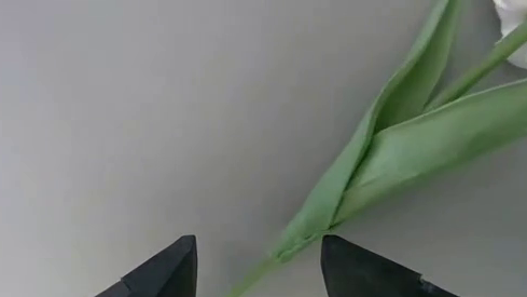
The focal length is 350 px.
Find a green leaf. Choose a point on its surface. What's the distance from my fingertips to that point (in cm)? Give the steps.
Where the fingertips would meet: at (261, 257), depth ~ 11.0 cm
Green leaf: at (424, 146), depth ~ 9.1 cm
Ahead = object depth - fingertip depth = 9.1 - 11.0 = -1.9 cm
Right of the fingertips ~ 4.1 cm
Down from the fingertips ~ -3.2 cm
Straight-line distance = sqrt(ahead**2 + right**2 + down**2) = sqrt((-1.9)**2 + 4.1**2 + (-3.2)**2) = 5.5 cm
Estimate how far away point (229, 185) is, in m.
0.12
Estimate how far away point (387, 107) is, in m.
0.11
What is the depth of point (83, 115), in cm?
12.1
